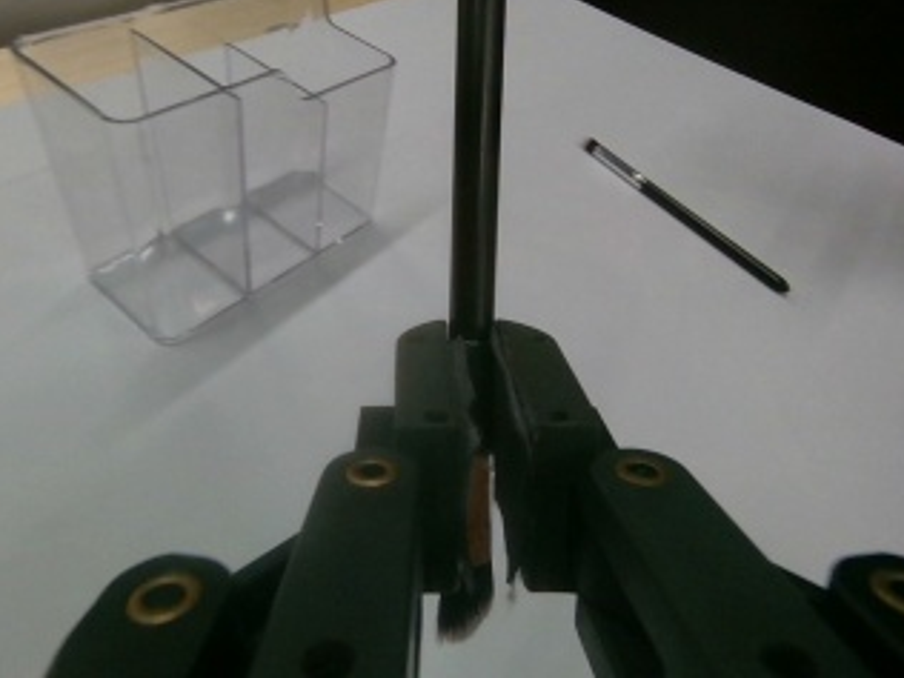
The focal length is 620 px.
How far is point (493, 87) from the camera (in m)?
0.08
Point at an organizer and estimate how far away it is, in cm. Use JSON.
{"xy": [207, 98], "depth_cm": 19.0}
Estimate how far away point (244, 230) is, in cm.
24.2
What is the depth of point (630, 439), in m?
0.26
